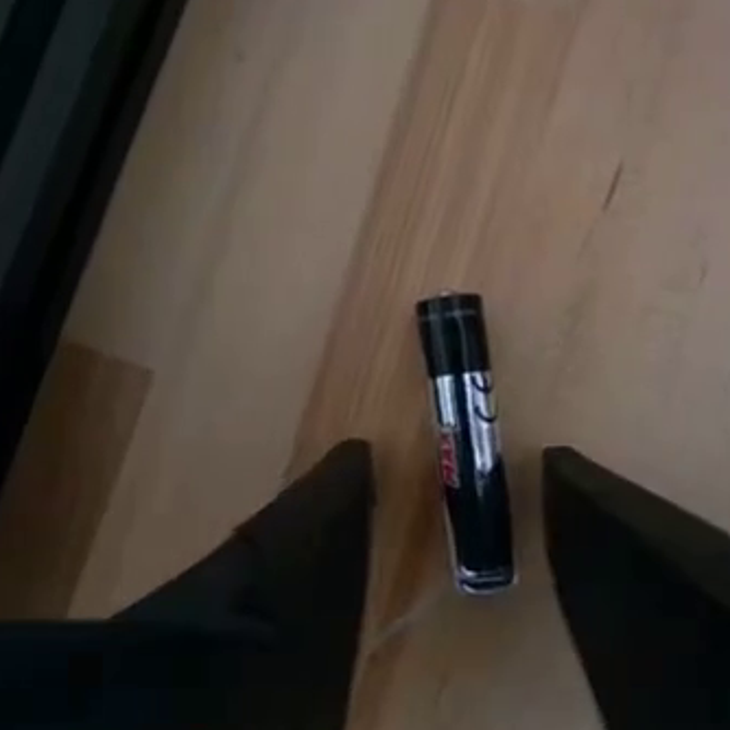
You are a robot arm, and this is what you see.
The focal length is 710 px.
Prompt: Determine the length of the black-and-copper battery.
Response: 4.2 cm

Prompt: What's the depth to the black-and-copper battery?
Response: 9.8 cm

